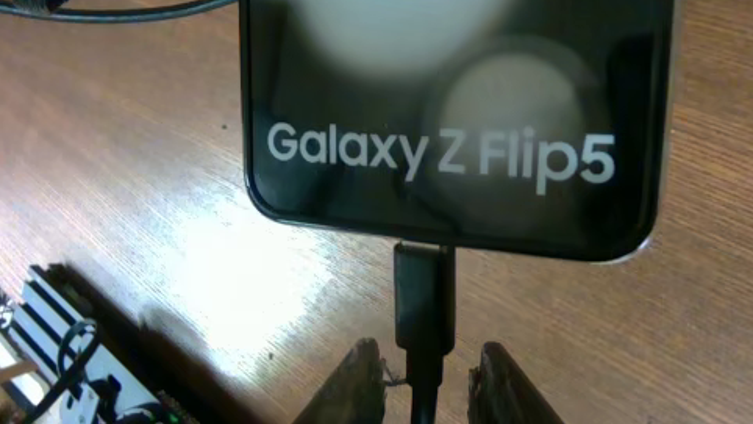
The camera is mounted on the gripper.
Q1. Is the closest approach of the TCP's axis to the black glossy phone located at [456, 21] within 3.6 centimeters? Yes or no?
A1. No.

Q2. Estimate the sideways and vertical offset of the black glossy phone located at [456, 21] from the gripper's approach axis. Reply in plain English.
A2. To center the black glossy phone located at [456, 21] on the tool axis, the gripper moves 0.4 centimeters to the right and 6.1 centimeters up.

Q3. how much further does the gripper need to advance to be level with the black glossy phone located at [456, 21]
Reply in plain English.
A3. In the gripper's forward direction, the gap from the tips to the black glossy phone located at [456, 21] measures 0.6 centimeters.

